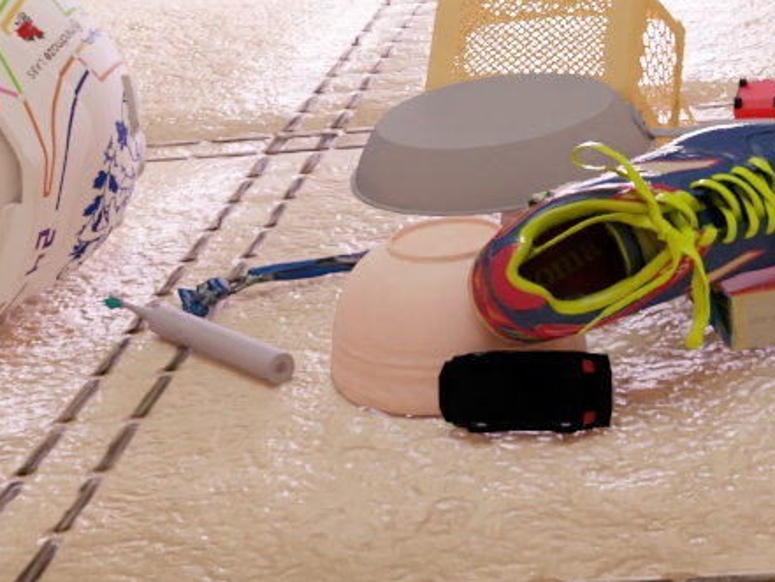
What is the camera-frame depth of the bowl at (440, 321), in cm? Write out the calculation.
Edges: (330, 374), (584, 349)
True size parallel to the image plane ≈ 14.5 cm
Apparent size = sqrt((584 - 330)^2 + (374 - 349)^2) = 255 px
Focal length ≈ 1610 px
Depth = focal length * true size / apparent size = 1610 * 14.5 / 255 = 91.5 cm
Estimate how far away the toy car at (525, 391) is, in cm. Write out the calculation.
Edges: (438, 391), (613, 391)
True size parallel to the image plane ≈ 9.1 cm
Apparent size = 613 - 438 = 175 px
Depth = focal length * true size / apparent size = 1610 * 9.1 / 175 = 83.7 cm
